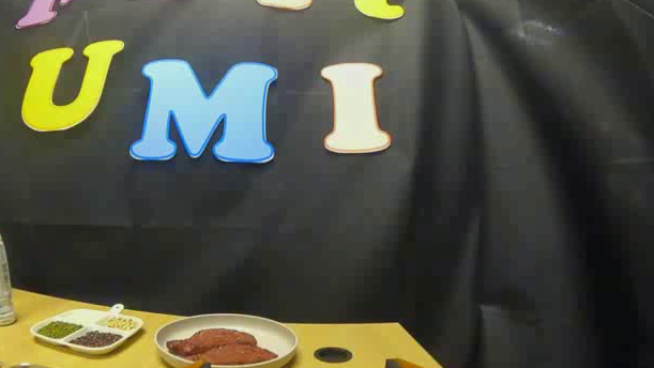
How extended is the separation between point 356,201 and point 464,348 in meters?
0.472

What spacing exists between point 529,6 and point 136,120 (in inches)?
42.62

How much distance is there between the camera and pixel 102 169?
0.739 m

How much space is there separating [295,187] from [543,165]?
571 mm

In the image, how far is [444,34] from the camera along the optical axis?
965mm

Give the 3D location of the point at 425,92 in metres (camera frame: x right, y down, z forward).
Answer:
(0.265, -0.289, 0.897)

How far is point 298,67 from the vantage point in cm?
88.7

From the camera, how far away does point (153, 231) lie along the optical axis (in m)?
0.737

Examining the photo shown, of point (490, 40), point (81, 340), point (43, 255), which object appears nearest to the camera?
point (81, 340)

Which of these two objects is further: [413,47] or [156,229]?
[413,47]

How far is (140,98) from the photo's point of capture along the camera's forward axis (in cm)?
79.1

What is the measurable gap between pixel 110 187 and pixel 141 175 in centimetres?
8.8

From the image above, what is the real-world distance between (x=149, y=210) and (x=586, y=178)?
95.5 cm

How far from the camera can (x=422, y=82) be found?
2.973 ft

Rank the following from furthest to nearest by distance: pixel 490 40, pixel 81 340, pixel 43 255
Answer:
1. pixel 490 40
2. pixel 43 255
3. pixel 81 340

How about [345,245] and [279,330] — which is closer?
[279,330]

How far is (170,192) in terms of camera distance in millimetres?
764

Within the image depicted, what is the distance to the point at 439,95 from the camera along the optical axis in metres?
0.894

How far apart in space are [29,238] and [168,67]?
63.6cm

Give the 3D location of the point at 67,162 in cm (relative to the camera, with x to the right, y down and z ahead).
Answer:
(-65.5, -9.1, 72.1)

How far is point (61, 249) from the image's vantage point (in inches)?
26.67

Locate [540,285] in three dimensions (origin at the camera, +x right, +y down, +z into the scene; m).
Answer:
(0.443, 0.218, 0.597)

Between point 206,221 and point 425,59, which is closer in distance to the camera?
point 206,221
